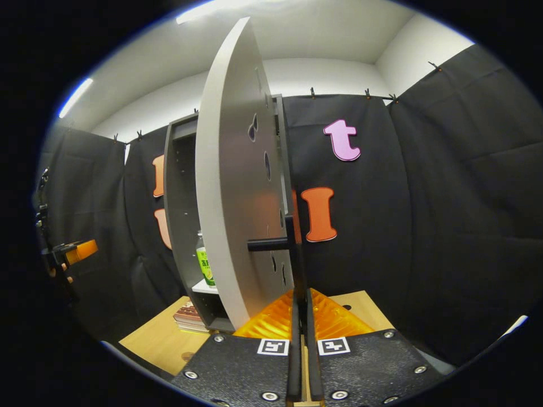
Estimate how far from the lens the spot at (x=314, y=190) is. (Unit: millimeters) A rough figure will do. Just the number.
818

Could you check if the spot at (x=313, y=235) is closer to the camera than 400 millimeters?
no

what depth is the spot at (x=353, y=194) at
(Unit: millimeters) A rough figure will do. Just the number.
785

Find the distance between the spot at (x=345, y=163) and the camera. (Unit: millimeters) A rough figure will do. Just the number.
795

depth of the spot at (x=408, y=219)
(Unit: millimeters) A rough figure will do. Just the number.
709

From where this photo was taken, how far away is the spot at (x=414, y=193)? (Unit: millimeters) A rough figure will do. Just the number.
686

Tell me if the spot at (x=363, y=238) is beyond 1000 millimeters from the camera.
no

